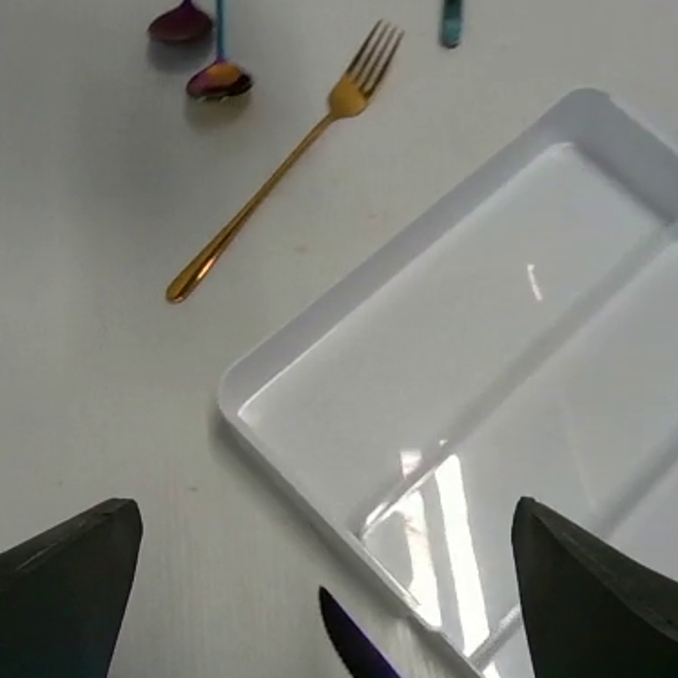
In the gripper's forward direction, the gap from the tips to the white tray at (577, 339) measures 19.6 cm.
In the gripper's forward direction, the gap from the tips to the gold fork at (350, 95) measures 34.7 cm.
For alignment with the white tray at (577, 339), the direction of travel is right.
